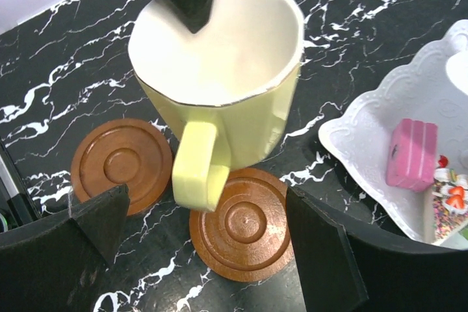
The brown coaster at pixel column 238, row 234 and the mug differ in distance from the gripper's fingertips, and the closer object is the mug.
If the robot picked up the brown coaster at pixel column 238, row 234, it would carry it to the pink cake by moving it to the right in the frame.
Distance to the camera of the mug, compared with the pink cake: closer.
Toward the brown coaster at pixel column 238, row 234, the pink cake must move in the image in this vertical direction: down.
